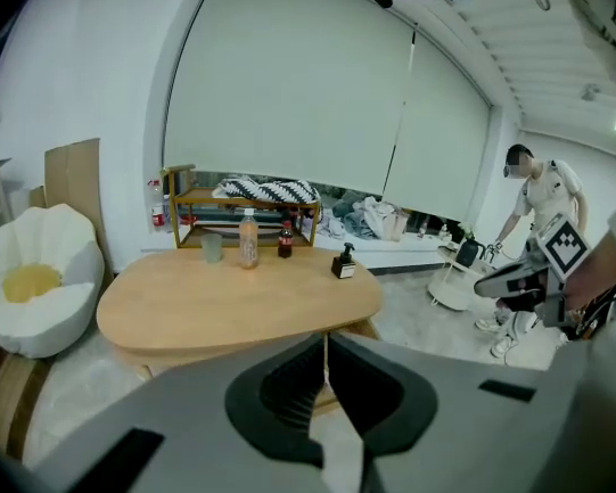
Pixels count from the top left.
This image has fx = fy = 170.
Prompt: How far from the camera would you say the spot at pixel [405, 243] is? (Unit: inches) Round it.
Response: I'd estimate 59 in.

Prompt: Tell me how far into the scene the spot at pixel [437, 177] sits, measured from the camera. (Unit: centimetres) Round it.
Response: Roughly 150 cm from the viewpoint.

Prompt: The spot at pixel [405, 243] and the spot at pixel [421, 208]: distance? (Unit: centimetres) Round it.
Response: I get 49 cm.

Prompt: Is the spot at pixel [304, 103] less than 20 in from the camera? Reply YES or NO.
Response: NO

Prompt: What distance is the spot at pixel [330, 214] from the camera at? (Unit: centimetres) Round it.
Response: Roughly 144 cm from the viewpoint.

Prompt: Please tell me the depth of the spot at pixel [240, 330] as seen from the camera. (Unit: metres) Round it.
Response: The spot at pixel [240, 330] sits about 0.38 m away.

